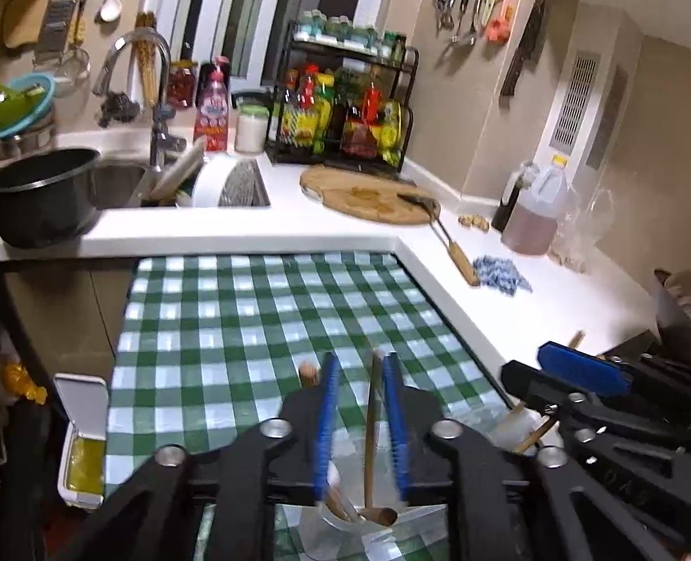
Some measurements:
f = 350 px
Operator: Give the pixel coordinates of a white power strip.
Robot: I'd need a view that shows the white power strip, and this one doesn't.
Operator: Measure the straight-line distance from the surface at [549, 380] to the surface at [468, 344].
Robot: roughly 14.2 inches
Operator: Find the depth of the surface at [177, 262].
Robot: Roughly 21.2 inches.
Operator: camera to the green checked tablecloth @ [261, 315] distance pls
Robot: Looks like 19.0 inches.
